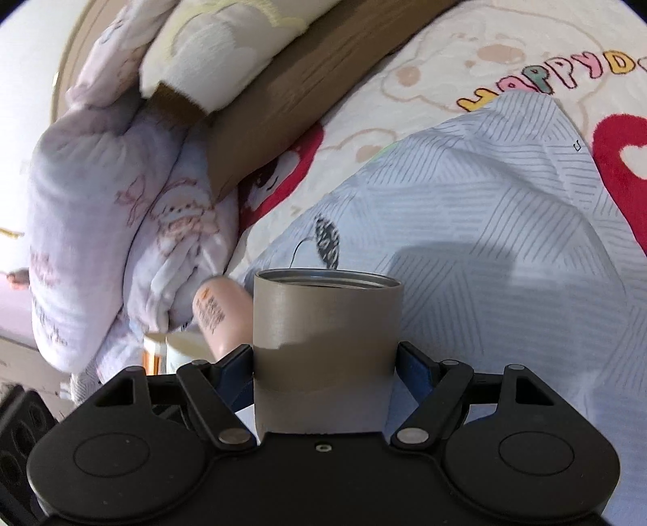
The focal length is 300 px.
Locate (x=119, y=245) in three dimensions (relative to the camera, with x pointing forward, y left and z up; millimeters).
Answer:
(342, 282, 48)

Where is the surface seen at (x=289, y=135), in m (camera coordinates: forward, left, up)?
(0.357, 0.046, 0.187)

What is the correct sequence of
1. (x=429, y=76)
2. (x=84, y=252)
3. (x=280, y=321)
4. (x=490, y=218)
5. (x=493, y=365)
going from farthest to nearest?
(x=84, y=252)
(x=429, y=76)
(x=490, y=218)
(x=493, y=365)
(x=280, y=321)

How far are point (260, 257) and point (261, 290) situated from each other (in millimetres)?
218

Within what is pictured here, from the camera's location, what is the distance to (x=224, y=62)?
0.818 feet

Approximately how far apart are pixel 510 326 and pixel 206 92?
0.361 meters

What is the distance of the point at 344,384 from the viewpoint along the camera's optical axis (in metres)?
0.108

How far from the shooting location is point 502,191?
0.154 m

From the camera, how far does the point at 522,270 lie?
0.135m

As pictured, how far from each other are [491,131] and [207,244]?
334mm

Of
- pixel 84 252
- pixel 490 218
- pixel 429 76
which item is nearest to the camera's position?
pixel 490 218

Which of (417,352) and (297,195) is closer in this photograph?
(417,352)

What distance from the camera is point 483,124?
18.1 cm

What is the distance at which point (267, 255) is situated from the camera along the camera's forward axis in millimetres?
309

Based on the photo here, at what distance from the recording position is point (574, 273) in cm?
11.4

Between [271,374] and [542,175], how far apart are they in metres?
0.191

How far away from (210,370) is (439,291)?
0.131m

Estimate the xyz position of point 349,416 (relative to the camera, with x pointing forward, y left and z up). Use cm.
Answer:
(11.3, -1.0, -5.5)

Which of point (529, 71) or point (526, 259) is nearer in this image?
point (526, 259)

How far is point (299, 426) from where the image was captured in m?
0.113

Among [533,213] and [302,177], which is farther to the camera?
[302,177]

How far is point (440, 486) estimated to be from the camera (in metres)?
0.042

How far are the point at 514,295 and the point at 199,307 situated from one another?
0.834 feet
